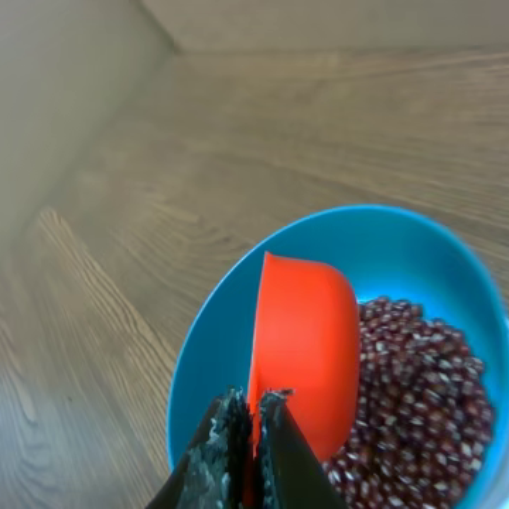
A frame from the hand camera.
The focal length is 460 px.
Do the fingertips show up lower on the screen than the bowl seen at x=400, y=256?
yes
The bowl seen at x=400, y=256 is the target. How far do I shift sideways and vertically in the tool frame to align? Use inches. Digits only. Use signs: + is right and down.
2.8, 1.2
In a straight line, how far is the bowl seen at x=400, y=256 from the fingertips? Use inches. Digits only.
6.4
